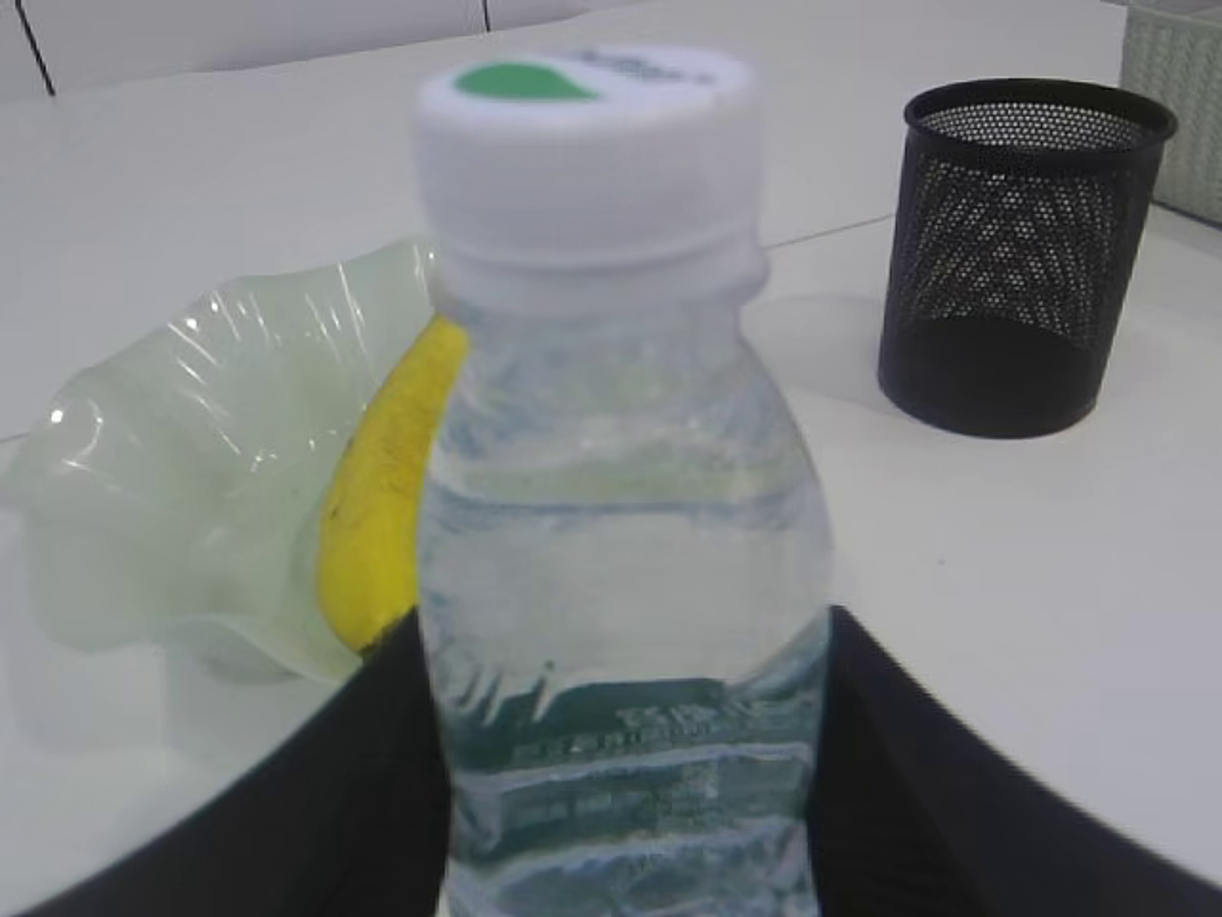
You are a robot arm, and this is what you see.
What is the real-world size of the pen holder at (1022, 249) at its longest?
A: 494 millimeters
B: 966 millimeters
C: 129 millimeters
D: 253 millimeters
C
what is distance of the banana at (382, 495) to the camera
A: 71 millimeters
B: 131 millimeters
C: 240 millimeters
C
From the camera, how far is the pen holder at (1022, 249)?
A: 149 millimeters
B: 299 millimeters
B
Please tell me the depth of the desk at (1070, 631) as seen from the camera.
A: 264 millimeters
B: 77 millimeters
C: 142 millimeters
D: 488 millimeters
A
